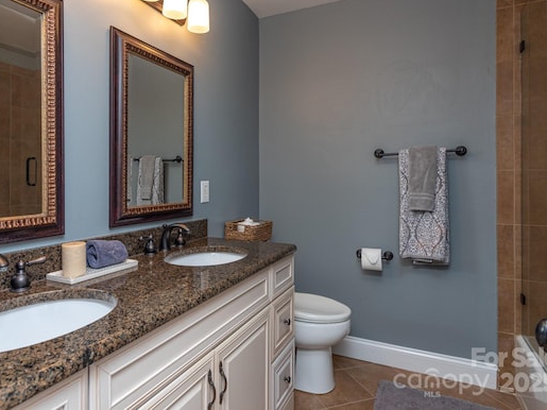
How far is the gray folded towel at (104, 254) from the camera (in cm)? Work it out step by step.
Endpoints: (86, 254), (128, 254)
True size ≈ 14.8 cm
Size in the image = 128 - 86 = 42 px
Focal length ≈ 350 px
Distance = focal length × true size / size in the image = 350 × 14.8 / 42 = 123.3 cm
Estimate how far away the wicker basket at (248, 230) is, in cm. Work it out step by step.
Endpoints: (224, 229), (272, 231)
True size ≈ 30.2 cm
Size in the image = √((272 - 224)² + (231 - 229)²) = 48 px
Distance = focal length × true size / size in the image = 350 × 30.2 / 48 = 220.2 cm
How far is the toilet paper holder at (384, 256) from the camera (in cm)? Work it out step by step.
Endpoints: (355, 253), (394, 256)
True size ≈ 25.5 cm
Size in the image = √((394 - 355)² + (256 - 253)²) = 39 px
Distance = focal length × true size / size in the image = 350 × 25.5 / 39 = 228.8 cm
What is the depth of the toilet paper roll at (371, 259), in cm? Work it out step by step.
Endpoints: (371, 248), (371, 270)
True size ≈ 15.3 cm
Size in the image = 270 - 248 = 22 px
Distance = focal length × true size / size in the image = 350 × 15.3 / 22 = 243.4 cm
